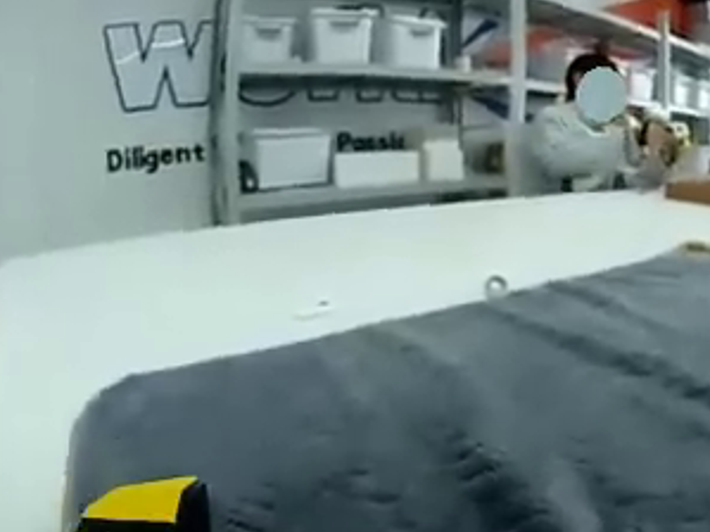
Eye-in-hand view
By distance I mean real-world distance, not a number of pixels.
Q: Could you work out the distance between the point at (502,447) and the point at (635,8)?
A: 494 centimetres.
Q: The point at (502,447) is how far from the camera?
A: 22 centimetres.
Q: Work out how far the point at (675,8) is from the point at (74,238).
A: 555 centimetres.
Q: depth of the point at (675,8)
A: 394 centimetres.
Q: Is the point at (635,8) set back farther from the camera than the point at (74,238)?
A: Yes.
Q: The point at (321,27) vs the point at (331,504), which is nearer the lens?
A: The point at (331,504).
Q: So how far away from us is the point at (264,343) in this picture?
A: 38 centimetres.
